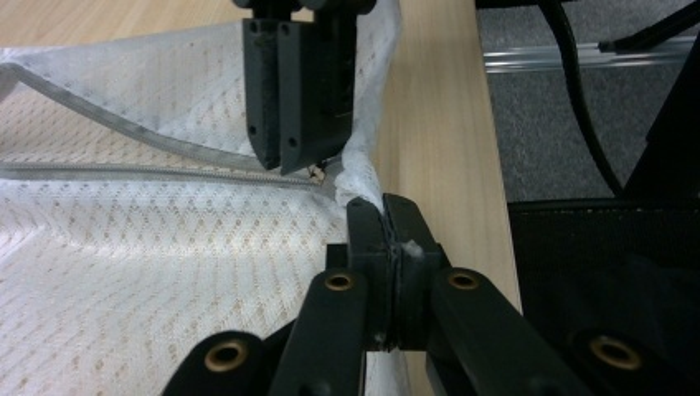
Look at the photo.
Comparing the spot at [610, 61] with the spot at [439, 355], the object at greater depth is the spot at [610, 61].
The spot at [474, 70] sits 0.16 metres from the camera.
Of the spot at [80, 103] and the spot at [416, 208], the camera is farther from the spot at [80, 103].
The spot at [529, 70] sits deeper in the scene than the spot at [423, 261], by 0.98 metres.
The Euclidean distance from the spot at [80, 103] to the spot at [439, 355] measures 0.19 metres.
